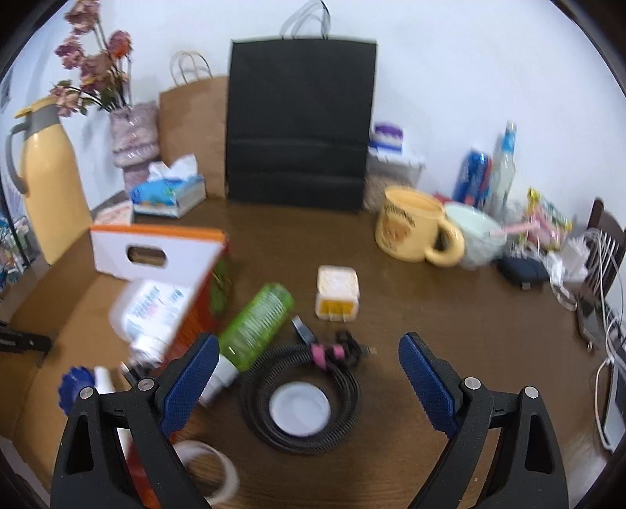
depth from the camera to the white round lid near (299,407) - 15.3 centimeters
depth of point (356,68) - 28.2 centimeters
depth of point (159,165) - 42.6 centimeters
